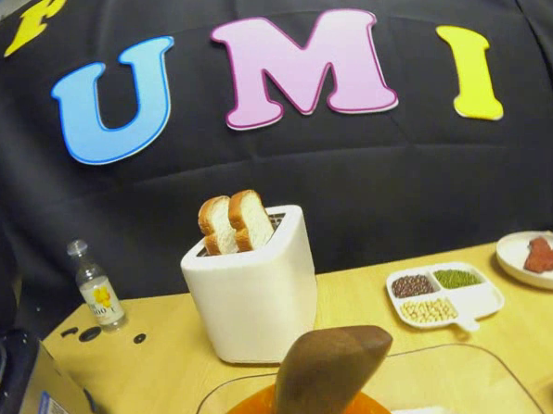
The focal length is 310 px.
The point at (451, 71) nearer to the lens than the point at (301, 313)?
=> no
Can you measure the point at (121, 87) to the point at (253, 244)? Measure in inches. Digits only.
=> 21.3
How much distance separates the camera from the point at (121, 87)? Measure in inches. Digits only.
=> 21.6
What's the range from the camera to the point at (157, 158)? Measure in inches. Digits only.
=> 22.9
